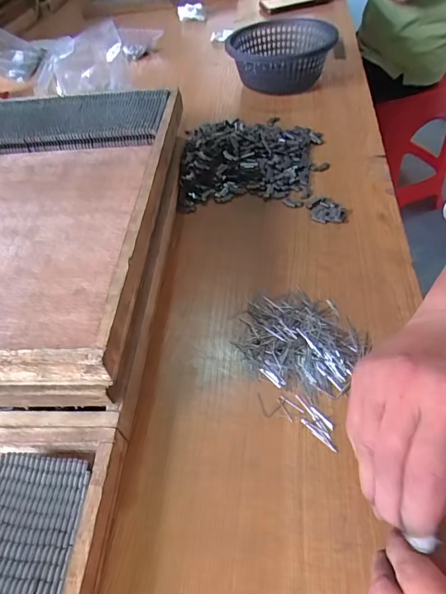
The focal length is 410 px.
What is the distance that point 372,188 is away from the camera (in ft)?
1.545

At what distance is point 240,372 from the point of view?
332 mm

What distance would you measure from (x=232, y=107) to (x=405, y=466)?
63.4 cm

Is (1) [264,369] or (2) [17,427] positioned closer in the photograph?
(2) [17,427]

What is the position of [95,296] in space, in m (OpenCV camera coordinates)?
(-0.097, 0.000, 0.312)

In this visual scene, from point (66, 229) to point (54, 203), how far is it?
4.9 centimetres

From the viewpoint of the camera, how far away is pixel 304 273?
39.5 centimetres

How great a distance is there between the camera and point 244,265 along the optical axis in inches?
15.88

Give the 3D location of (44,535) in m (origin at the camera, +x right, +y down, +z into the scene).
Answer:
(-0.106, 0.142, 0.244)

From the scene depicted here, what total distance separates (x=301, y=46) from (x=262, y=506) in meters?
0.738

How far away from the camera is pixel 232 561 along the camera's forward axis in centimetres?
24.6

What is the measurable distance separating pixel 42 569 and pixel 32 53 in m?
0.985

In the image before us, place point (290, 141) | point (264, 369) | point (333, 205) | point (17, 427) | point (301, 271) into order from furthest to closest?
point (290, 141) → point (333, 205) → point (301, 271) → point (264, 369) → point (17, 427)

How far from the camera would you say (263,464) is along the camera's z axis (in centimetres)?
28.2

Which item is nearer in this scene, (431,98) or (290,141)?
(290,141)

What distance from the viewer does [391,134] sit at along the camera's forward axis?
125.3cm

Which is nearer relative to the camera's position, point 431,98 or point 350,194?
point 350,194

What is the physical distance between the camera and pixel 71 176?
429mm

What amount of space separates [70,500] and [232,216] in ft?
1.069

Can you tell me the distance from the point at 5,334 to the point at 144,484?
0.145 m

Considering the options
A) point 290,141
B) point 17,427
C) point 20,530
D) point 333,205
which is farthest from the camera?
point 290,141

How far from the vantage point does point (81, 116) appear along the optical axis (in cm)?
47.5

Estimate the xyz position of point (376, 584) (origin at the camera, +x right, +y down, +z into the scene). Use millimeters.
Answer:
(73, 138, 196)
